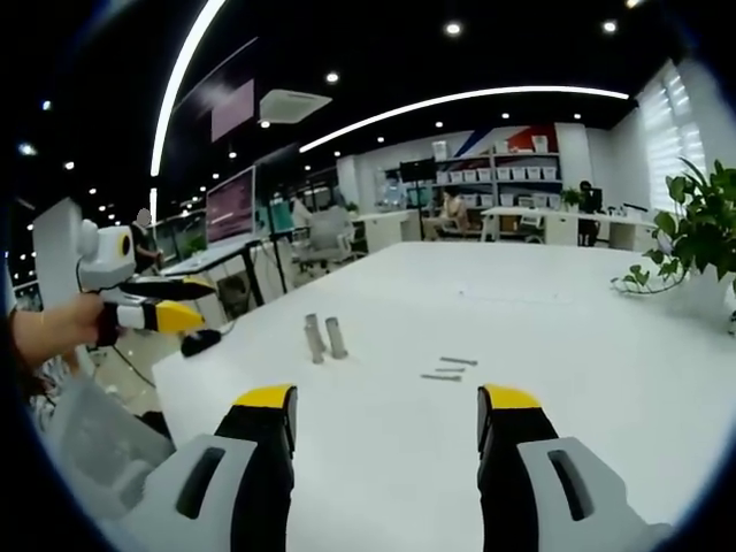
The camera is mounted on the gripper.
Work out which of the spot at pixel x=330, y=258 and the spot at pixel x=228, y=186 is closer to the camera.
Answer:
The spot at pixel x=228, y=186
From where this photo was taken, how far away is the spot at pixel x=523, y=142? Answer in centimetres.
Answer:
396.1 cm
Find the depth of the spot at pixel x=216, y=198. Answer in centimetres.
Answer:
76.1 cm
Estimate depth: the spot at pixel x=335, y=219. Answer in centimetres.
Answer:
313.4 cm
